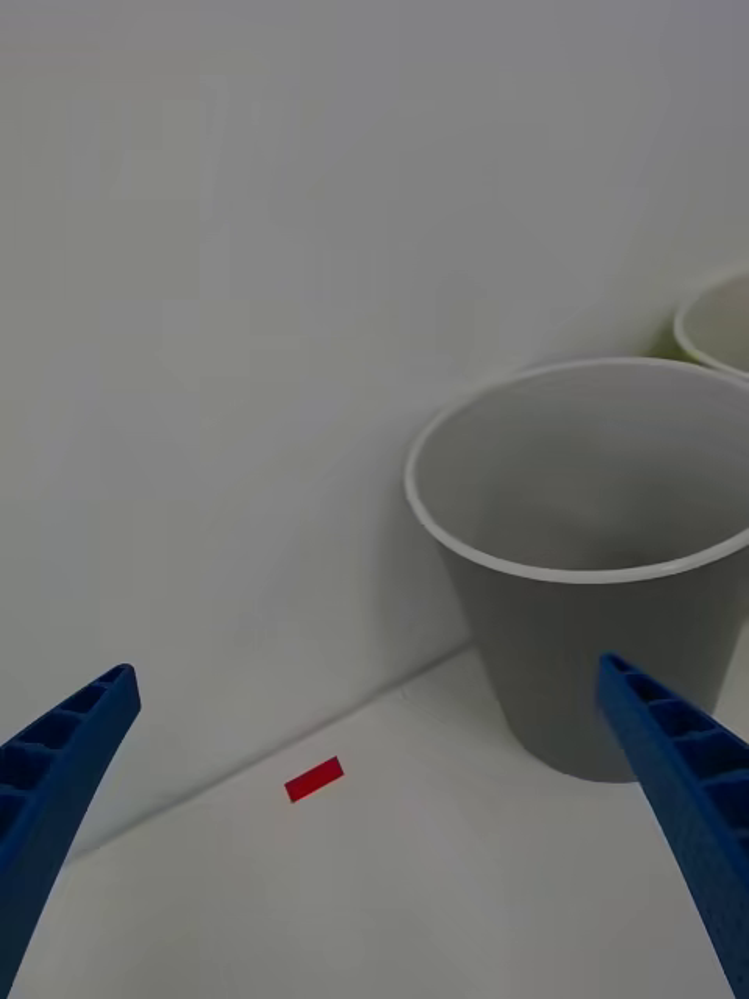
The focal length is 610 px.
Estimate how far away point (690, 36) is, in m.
0.373
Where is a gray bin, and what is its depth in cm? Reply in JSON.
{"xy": [601, 626], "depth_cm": 30.0}
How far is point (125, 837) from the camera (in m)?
0.486
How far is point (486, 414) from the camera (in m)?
0.424
